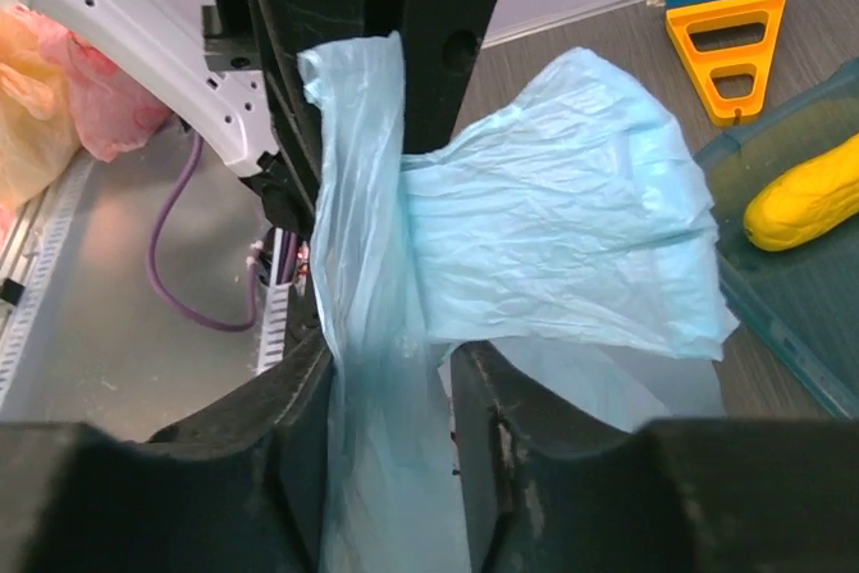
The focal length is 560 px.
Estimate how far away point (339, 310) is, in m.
0.119
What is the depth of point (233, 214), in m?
0.650
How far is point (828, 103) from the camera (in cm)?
37.9
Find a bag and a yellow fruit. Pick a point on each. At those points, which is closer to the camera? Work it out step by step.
Bag: pixel (553, 214), depth ≈ 9.6 cm
Yellow fruit: pixel (828, 186), depth ≈ 37.4 cm
Comparison: 9.6 < 37.4
Closer to the camera: bag
